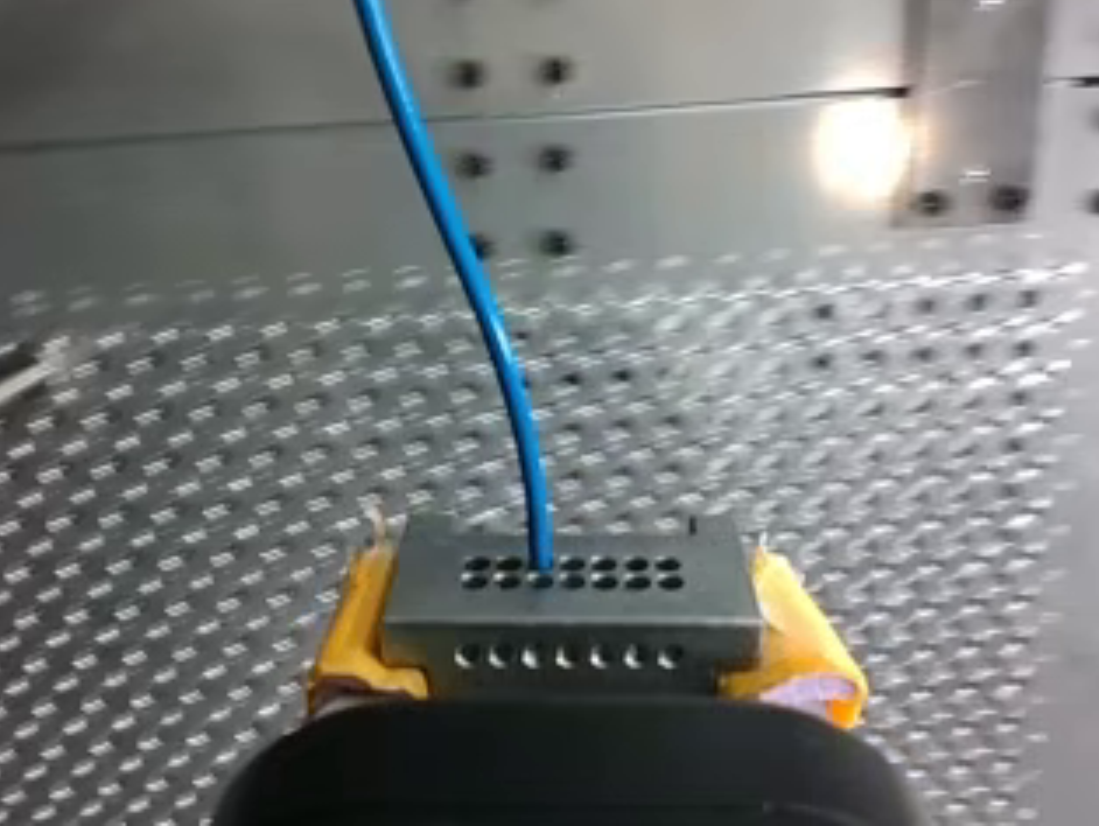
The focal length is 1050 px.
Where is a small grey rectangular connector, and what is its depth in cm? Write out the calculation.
Pixel: (631, 624)
Opposite edges: (386, 605), (754, 605)
Span in pixels = 754 - 386 = 368 px
Actual span ≈ 4.1 cm
Distance from the camera = focal length · actual span / span in pixels = 1050 · 4.1 / 368 = 11.7 cm
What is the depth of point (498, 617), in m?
0.116
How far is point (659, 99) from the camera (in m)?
0.384
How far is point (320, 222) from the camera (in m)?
0.390
